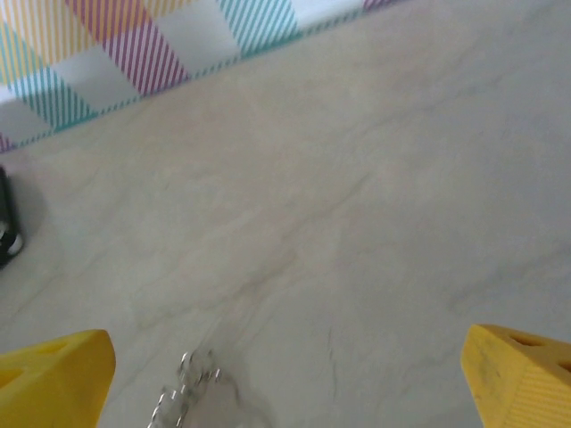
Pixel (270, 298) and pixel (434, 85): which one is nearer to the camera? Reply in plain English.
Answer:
Should be pixel (270, 298).
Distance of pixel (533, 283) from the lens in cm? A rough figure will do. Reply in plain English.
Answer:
Estimated at 22 centimeters.
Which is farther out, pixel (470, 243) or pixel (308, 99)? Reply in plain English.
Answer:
Pixel (308, 99) is further away.
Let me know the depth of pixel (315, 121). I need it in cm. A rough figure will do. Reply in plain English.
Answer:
The camera is 37 centimeters from pixel (315, 121).
